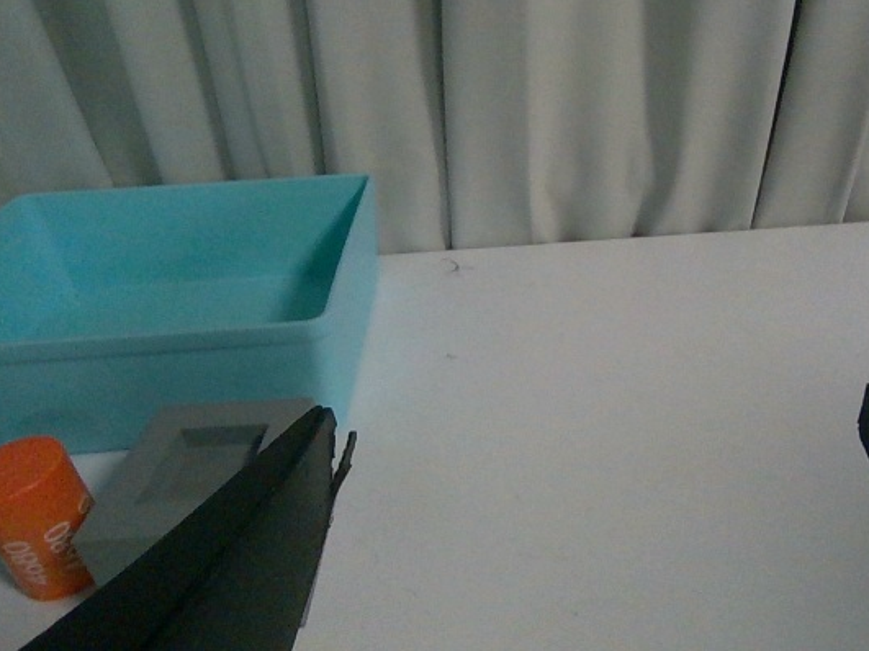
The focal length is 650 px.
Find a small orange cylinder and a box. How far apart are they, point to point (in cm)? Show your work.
Small orange cylinder: at (45, 502), depth ≈ 33.5 cm
Box: at (146, 300), depth ≈ 61.8 cm
Gap in the image plane ≈ 14.3 cm
Depth gap = 61.8 − 33.5 = 28.3 cm
Total distance = √(gap in the image plane² + depth gap²) = √(14.3² + 28.3²) = 31.7 cm
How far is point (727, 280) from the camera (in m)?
0.63
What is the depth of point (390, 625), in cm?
34.7
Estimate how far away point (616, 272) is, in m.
0.65
